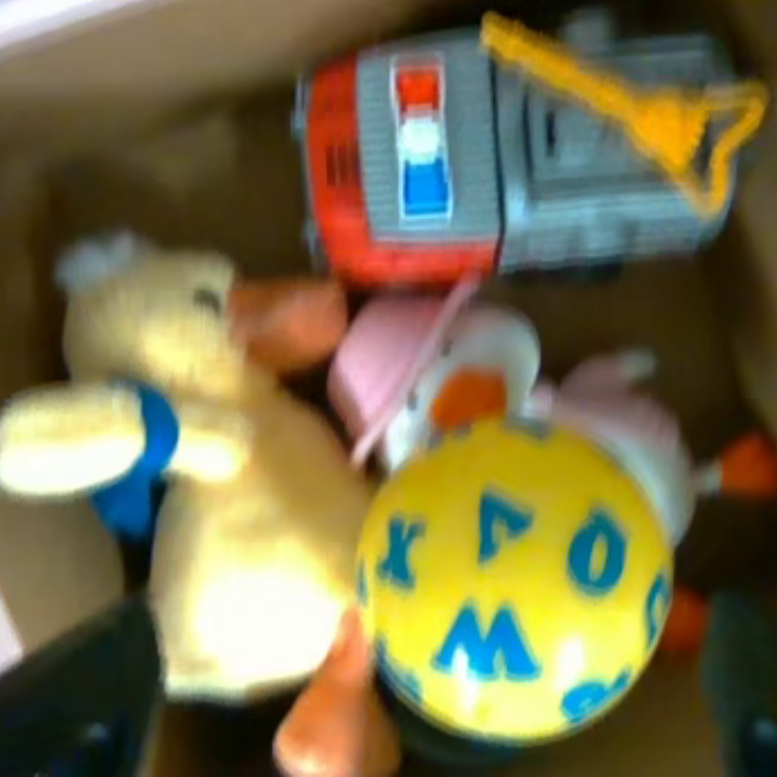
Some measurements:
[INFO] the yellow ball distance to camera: 0.131 meters.
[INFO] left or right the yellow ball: Right.
